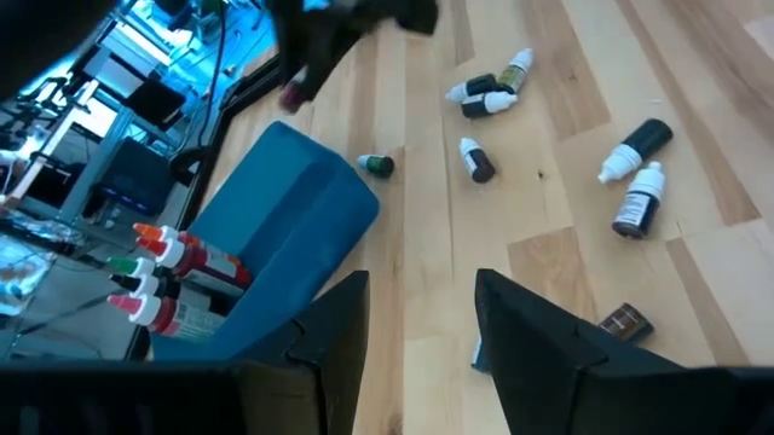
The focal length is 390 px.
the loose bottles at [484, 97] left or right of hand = right
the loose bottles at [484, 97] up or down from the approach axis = up
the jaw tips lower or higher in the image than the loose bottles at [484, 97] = lower
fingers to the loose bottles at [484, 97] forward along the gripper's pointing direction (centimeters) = 26.1
